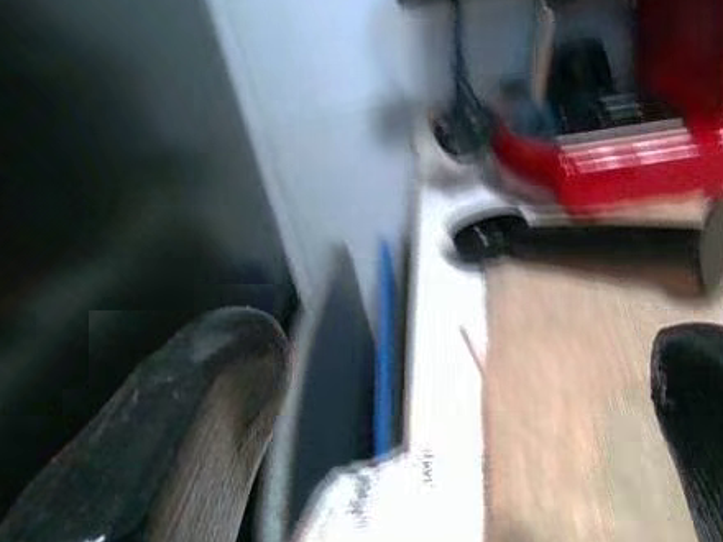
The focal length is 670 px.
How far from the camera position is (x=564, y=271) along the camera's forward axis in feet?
1.18

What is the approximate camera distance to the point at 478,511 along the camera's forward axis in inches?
8.88

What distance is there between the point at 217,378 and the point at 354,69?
583mm

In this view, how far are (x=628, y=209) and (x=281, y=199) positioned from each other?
1.189 feet

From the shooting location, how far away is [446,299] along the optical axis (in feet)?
1.20

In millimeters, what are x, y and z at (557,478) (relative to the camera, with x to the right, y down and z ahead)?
(69, 74, 231)

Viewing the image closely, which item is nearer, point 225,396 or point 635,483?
point 225,396

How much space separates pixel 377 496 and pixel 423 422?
4.3 cm

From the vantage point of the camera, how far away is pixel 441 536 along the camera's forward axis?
22.0 centimetres

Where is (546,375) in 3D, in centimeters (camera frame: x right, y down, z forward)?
(8.0, 4.5, 28.5)

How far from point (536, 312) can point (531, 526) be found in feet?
0.45

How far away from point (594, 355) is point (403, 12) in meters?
0.40

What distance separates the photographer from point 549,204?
427 millimetres

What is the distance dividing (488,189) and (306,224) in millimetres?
254

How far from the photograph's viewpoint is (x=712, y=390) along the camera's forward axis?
0.08 metres

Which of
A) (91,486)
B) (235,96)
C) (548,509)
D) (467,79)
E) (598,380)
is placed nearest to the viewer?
(91,486)

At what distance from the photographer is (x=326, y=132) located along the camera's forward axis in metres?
0.66

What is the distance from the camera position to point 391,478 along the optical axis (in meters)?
0.25

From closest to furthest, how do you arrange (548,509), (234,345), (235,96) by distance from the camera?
(234,345) → (548,509) → (235,96)

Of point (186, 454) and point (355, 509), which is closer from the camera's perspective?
point (186, 454)

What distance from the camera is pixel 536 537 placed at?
0.21m

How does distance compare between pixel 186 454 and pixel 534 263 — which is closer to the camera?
pixel 186 454

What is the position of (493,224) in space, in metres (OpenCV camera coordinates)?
(0.079, -0.028, 0.395)
